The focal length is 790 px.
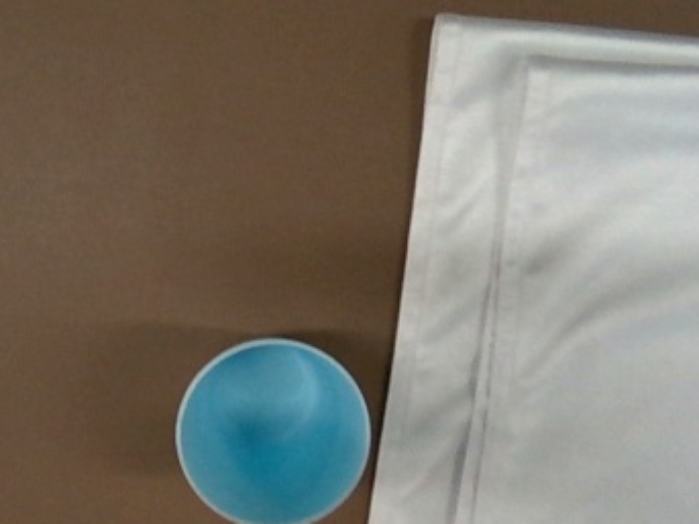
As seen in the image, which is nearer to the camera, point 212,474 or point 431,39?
point 212,474

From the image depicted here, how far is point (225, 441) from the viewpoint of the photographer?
14.88 inches

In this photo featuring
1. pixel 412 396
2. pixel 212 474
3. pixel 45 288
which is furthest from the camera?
pixel 412 396

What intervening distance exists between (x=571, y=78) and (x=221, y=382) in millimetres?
221

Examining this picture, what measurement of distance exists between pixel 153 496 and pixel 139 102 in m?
0.192

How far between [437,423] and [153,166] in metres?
0.188

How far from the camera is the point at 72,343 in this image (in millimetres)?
371

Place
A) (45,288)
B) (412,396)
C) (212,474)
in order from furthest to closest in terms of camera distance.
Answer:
1. (412,396)
2. (45,288)
3. (212,474)

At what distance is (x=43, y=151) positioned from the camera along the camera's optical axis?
1.200 ft

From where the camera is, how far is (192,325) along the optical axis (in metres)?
0.380

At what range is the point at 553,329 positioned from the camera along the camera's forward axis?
0.404 meters

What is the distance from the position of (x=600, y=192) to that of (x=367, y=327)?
5.10 inches

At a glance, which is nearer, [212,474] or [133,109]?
[212,474]

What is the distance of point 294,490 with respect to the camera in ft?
1.115

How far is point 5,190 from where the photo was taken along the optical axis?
1.193ft

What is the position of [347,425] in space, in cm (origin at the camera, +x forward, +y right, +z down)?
(34.0, -0.1, 7.1)

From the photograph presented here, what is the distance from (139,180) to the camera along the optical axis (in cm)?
37.3

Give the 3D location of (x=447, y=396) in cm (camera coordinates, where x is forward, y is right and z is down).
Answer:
(39.8, 4.8, 6.8)

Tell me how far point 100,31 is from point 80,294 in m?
0.123

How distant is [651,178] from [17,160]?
0.305m

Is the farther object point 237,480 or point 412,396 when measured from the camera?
point 412,396

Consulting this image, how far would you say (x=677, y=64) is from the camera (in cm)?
41.0

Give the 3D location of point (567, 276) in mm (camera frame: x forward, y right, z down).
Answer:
(404, 106, 8)
